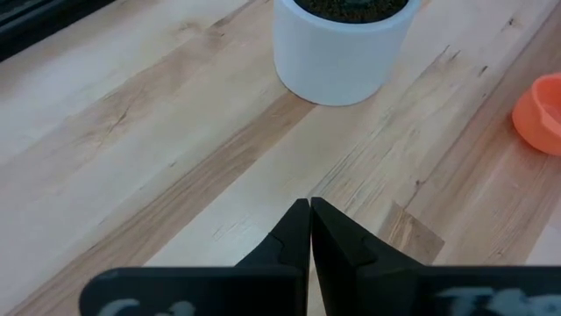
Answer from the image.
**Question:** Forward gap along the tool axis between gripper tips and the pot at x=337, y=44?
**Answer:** 9.2 cm forward.

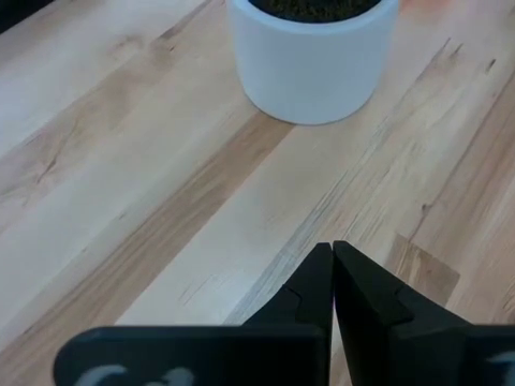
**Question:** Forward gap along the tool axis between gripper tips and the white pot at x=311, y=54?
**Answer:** 9.4 cm forward.

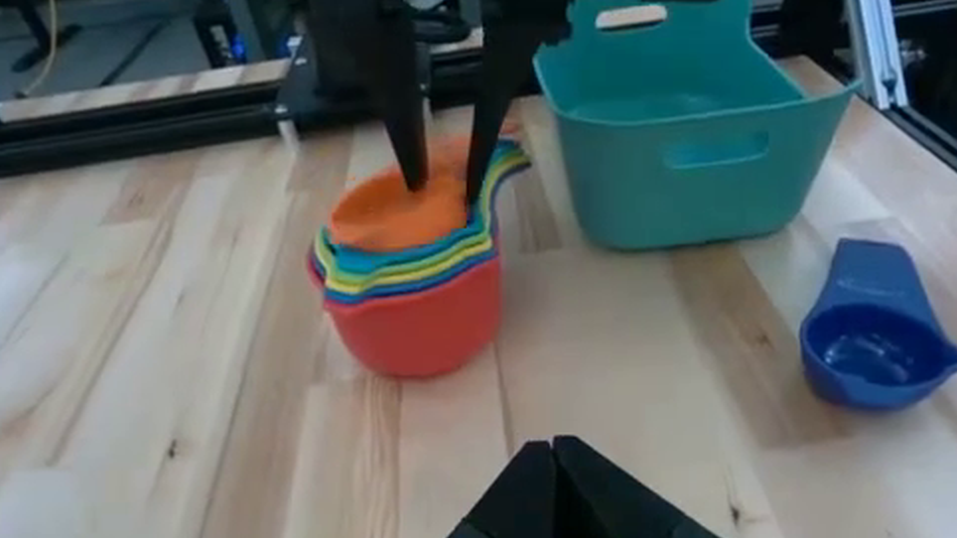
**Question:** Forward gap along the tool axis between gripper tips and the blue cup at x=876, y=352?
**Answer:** 14.4 cm forward.

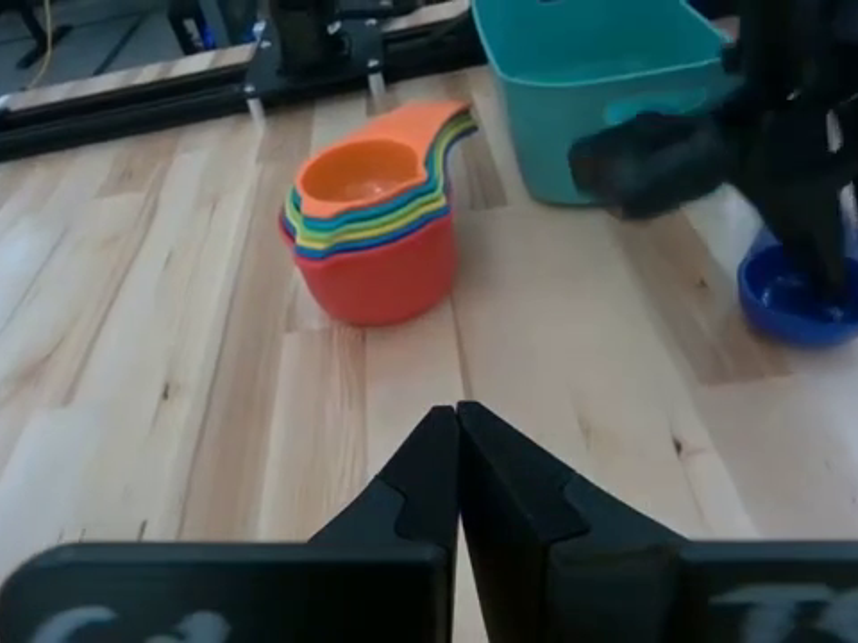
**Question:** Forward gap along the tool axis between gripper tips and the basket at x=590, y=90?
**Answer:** 19.3 cm forward.

